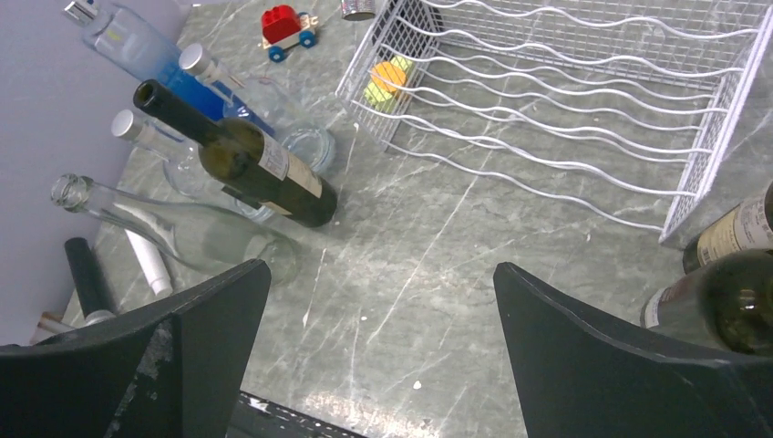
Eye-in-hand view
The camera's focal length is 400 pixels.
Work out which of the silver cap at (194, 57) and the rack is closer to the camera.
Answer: silver cap
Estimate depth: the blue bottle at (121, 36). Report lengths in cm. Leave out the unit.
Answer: 43.4
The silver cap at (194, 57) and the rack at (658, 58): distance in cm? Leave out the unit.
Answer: 54.8
